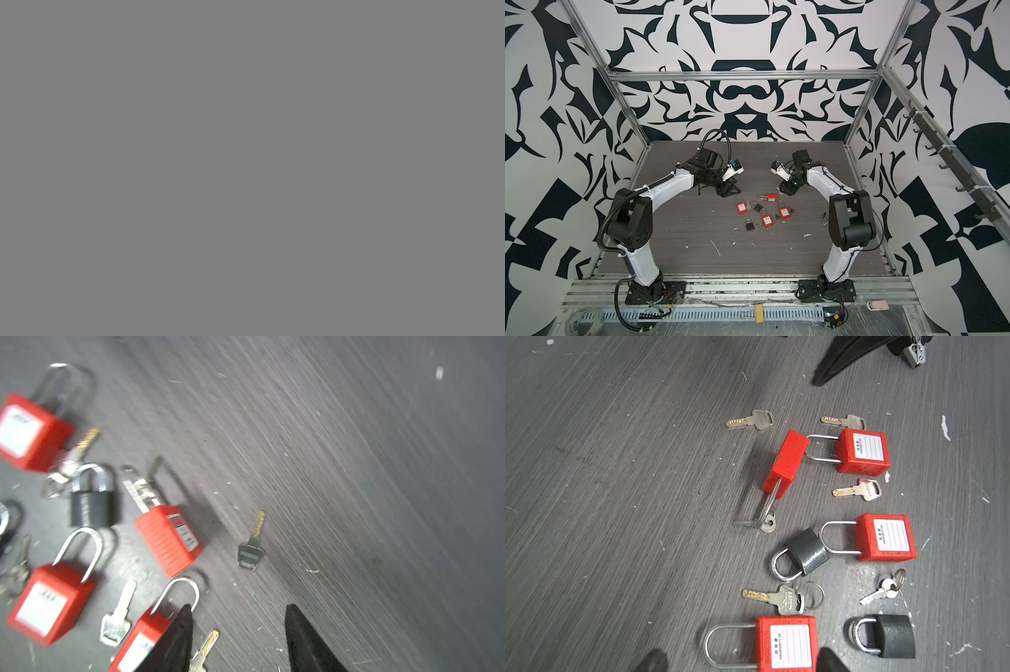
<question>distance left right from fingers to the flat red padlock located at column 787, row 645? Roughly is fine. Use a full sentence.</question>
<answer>The side-to-side move that centers the gripper on the flat red padlock located at column 787, row 645 is 4 cm to the right.</answer>
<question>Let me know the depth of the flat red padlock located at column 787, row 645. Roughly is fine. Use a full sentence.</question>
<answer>The distance between the camera and the flat red padlock located at column 787, row 645 comes out to 19 cm.</answer>
